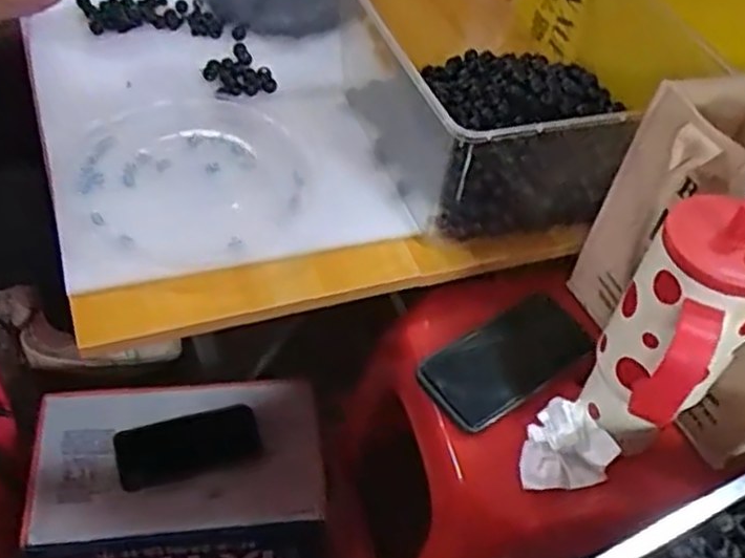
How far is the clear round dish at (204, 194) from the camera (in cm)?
70.6
